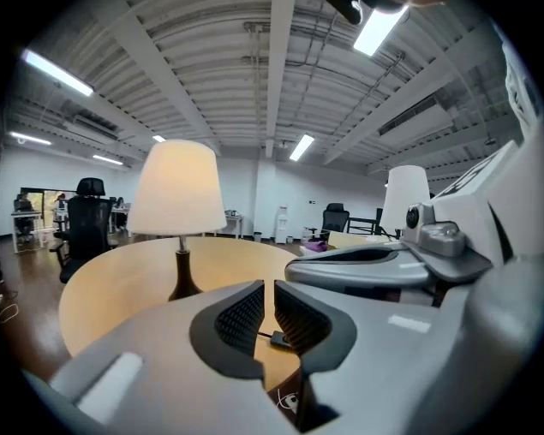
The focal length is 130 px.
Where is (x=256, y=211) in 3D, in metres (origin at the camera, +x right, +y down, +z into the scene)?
(-0.489, -0.177, 4.054)

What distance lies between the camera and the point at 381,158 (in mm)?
3314

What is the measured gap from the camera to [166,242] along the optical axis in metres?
0.690

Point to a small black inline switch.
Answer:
[277,338]

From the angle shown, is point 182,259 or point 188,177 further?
point 182,259

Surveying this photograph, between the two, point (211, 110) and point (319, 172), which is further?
point (319, 172)

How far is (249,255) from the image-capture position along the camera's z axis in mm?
677

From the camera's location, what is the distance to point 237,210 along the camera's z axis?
4.154 meters

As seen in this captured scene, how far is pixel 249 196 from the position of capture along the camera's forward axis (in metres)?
4.154

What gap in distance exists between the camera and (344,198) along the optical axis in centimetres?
426.4

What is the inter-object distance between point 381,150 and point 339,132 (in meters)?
1.553

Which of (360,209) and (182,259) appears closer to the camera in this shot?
(182,259)

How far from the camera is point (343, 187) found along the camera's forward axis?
422.3cm

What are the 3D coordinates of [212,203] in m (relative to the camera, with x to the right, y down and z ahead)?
(-0.115, -0.027, 0.236)

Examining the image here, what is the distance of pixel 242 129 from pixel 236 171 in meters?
1.400

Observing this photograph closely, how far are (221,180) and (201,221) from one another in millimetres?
4275

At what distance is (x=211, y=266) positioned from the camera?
49.0cm

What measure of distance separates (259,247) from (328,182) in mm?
4186
